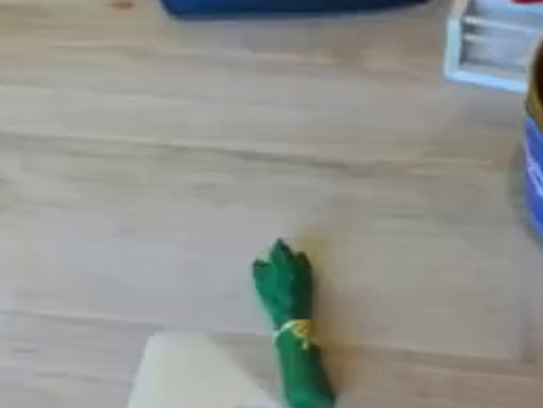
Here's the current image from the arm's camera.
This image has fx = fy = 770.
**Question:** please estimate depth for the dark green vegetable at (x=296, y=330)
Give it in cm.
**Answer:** 41.8 cm

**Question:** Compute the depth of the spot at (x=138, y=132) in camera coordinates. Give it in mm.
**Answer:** 550 mm

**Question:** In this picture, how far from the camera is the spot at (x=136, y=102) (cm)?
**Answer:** 56.8 cm

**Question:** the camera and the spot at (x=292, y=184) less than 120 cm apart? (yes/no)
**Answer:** yes

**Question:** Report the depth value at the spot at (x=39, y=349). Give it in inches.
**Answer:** 17.7 in

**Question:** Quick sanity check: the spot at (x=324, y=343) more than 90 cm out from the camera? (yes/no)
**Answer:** no

